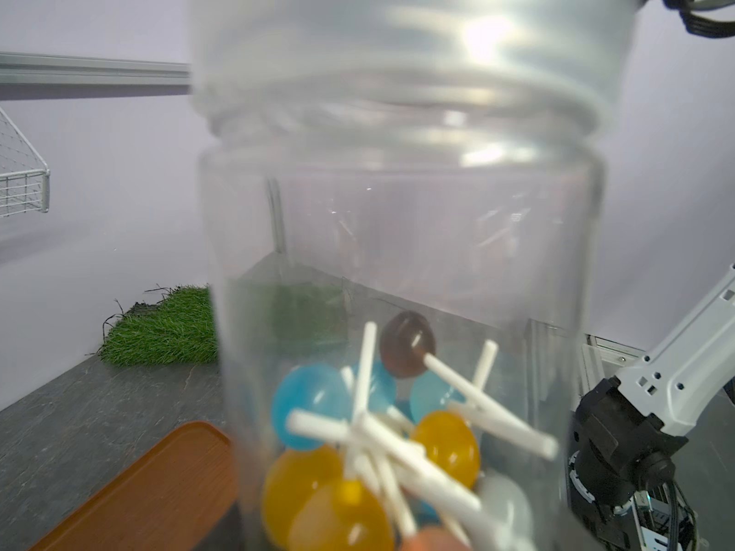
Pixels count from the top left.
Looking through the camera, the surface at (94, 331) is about fifty-six centimetres away.
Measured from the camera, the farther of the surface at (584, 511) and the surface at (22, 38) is the surface at (22, 38).
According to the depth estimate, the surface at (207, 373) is fifty-one centimetres from the camera.
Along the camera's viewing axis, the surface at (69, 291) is fifty-two centimetres out.
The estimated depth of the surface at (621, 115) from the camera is forty-seven centimetres.
